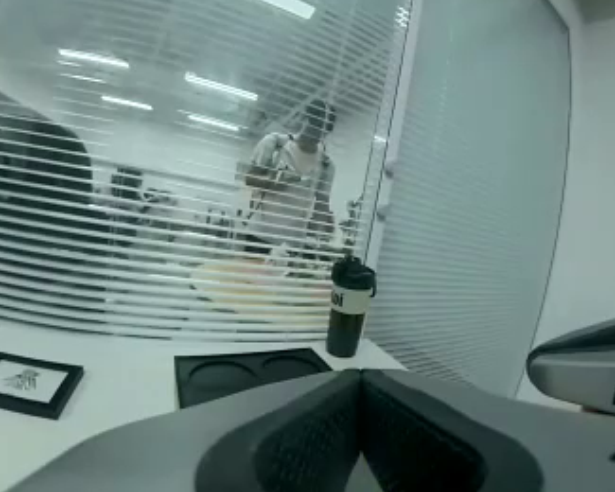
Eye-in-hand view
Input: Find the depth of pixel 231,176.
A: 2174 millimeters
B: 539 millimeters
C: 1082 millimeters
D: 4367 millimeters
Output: B: 539 millimeters
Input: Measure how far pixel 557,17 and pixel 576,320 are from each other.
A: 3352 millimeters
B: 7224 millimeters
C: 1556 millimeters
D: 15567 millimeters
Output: C: 1556 millimeters
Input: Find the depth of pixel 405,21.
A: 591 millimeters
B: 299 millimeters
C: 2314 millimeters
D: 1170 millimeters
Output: A: 591 millimeters
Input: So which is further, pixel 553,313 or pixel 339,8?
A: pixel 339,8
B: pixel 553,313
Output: B: pixel 553,313
